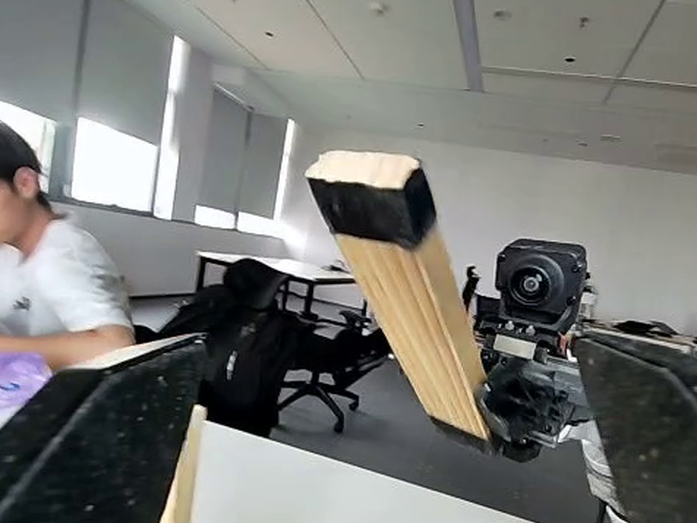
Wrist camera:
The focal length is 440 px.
How far apart are the spot at (675, 510) and the spot at (349, 479) in real space, point to point, in mm? Digits only.

592

Depth to the spot at (489, 428), please. In mm, please. Digits only.

210

Give the 3D distance separating the spot at (46, 327) and the spot at (688, 419). In mm, please. Digits only.

1093

How far is the spot at (573, 409) to the spot at (489, 428), in mm? Digits only.

42

Say which is more distant from the camera: the spot at (46, 327) or the spot at (688, 419).

spot at (46, 327)

what is distance of the spot at (573, 409) to the camera
In mm, please. Digits only.

207

